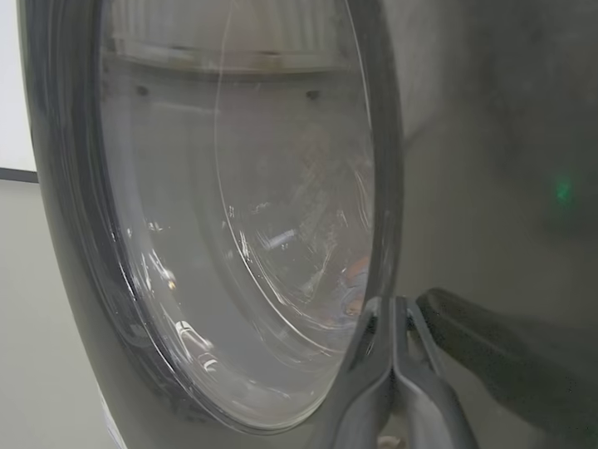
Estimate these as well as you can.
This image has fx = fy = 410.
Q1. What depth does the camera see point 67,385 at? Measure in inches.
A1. I'd estimate 27.3 in.

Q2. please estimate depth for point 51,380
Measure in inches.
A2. 27.7 in, roughly.

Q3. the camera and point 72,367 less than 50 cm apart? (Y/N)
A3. N.

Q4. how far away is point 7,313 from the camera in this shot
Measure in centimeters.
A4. Depth: 85.0 cm.

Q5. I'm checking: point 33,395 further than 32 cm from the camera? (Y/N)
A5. Y.

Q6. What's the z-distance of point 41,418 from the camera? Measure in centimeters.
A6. About 63.2 cm from the camera.

